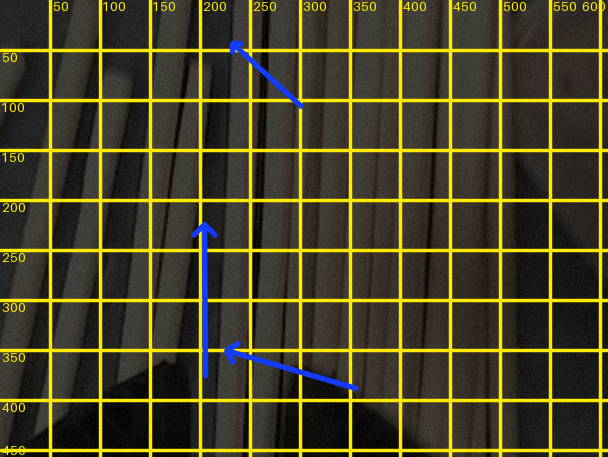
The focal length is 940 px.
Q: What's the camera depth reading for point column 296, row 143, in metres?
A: 0.188 meters
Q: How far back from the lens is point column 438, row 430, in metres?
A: 0.197 meters
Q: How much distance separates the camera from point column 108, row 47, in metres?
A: 0.186 meters
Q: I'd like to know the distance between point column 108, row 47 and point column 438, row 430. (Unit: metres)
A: 0.103 meters
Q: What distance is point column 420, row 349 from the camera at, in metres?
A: 0.196 meters
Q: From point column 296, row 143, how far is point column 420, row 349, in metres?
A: 0.050 meters
